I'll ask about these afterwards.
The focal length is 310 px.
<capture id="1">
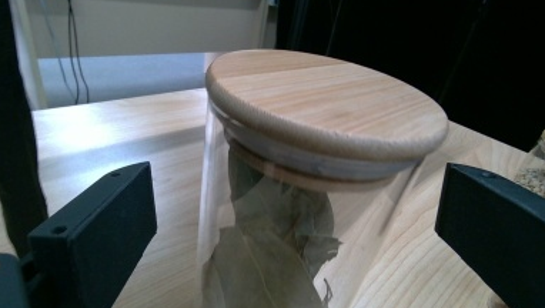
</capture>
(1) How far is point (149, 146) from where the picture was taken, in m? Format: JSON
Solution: {"estimate_m": 0.32}
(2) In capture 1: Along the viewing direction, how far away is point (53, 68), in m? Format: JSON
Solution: {"estimate_m": 1.26}
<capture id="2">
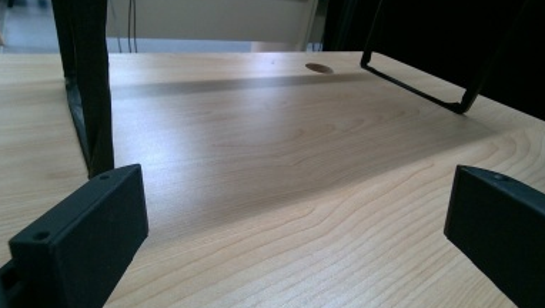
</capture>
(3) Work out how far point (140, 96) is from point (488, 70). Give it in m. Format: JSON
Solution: {"estimate_m": 0.43}
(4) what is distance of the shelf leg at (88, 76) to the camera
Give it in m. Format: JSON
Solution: {"estimate_m": 0.15}
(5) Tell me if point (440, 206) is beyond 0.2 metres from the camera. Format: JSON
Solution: {"estimate": true}
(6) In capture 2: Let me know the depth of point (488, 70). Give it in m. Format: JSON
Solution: {"estimate_m": 0.41}
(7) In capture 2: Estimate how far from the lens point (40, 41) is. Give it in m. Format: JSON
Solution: {"estimate_m": 2.02}
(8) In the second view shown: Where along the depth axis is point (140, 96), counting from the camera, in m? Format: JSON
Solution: {"estimate_m": 0.31}
